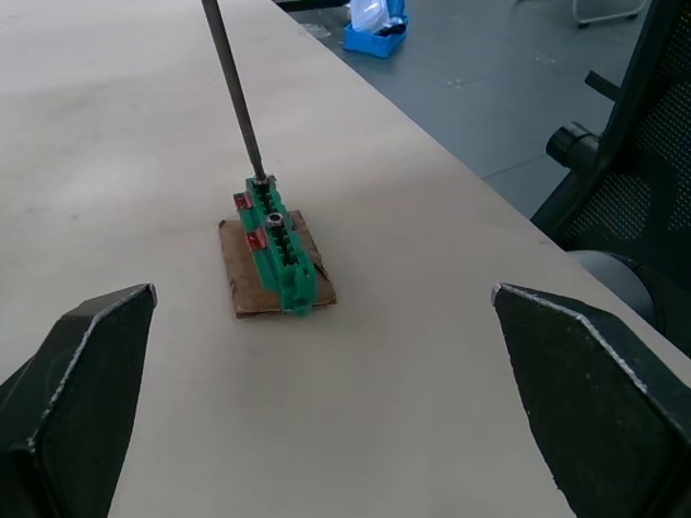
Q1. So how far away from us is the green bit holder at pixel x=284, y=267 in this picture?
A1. Around 13.2 cm.

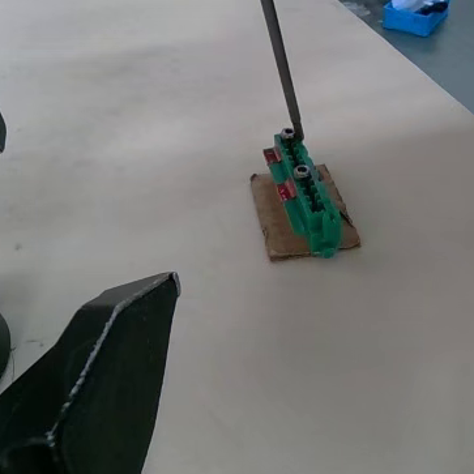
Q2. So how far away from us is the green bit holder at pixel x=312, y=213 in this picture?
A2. Around 14.6 cm.

